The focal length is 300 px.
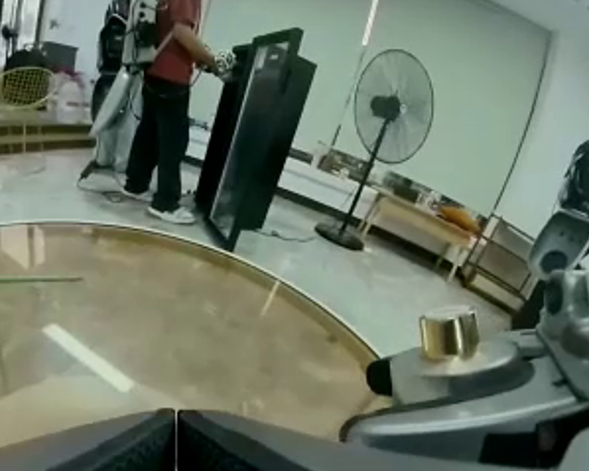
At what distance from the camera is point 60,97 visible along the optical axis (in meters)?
2.348

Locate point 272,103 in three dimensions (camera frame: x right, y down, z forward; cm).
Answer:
(-6.4, -54.0, 120.7)

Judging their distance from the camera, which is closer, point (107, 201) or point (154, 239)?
point (154, 239)

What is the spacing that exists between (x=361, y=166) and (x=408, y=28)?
1396 millimetres

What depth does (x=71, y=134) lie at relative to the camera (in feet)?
7.519

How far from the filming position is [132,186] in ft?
5.238

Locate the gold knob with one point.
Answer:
(450, 336)

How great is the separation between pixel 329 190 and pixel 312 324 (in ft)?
8.796

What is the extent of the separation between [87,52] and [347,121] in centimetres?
311.5

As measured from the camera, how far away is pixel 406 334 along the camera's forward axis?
1.420 meters

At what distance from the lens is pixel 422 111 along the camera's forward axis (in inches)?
82.63

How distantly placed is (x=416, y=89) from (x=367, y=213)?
3.848 ft

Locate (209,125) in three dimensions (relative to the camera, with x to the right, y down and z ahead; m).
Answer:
(-0.852, -1.224, 3.092)

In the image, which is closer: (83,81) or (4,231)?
(4,231)

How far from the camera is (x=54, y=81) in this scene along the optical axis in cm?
217.3

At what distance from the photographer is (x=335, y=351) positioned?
355 mm

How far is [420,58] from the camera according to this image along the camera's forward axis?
2.741m

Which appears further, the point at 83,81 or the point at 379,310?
the point at 83,81
